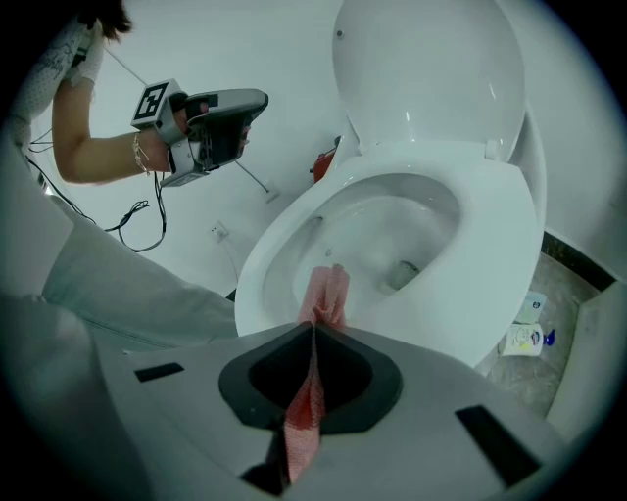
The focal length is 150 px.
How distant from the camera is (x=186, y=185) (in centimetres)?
55.4

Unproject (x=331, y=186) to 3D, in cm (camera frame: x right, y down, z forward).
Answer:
(3.6, -13.1, 29.0)

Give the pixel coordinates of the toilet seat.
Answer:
(500, 245)

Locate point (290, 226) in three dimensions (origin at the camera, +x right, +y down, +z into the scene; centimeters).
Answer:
(-4.4, -4.3, 26.8)

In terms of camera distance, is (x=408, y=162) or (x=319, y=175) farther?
(x=319, y=175)

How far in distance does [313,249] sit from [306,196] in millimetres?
121

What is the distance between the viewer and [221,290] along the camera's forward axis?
0.808 meters

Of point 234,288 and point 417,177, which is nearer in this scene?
point 417,177

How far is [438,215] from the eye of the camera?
226 mm

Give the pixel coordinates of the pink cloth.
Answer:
[327,293]

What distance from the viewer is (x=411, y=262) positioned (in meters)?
0.351

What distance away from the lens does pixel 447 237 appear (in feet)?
0.731

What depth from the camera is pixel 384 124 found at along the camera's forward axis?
25.2 cm

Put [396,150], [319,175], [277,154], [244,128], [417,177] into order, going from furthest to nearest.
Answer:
1. [277,154]
2. [319,175]
3. [396,150]
4. [417,177]
5. [244,128]

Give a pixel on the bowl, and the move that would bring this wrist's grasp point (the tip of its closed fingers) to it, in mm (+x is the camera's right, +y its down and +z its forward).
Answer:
[392, 235], offset (204, -90, 241)

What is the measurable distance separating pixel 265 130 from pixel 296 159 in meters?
0.221

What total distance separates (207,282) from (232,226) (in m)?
0.374

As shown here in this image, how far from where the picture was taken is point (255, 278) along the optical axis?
0.217 metres

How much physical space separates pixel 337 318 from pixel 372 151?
34.8 cm

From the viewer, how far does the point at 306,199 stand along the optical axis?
0.309m
